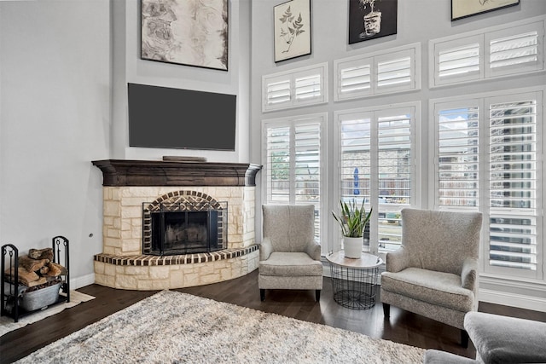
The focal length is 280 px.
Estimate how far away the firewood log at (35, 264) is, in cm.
288.8
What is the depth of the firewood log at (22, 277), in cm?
278.7
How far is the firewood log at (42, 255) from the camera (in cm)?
299.7
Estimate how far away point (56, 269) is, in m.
2.994
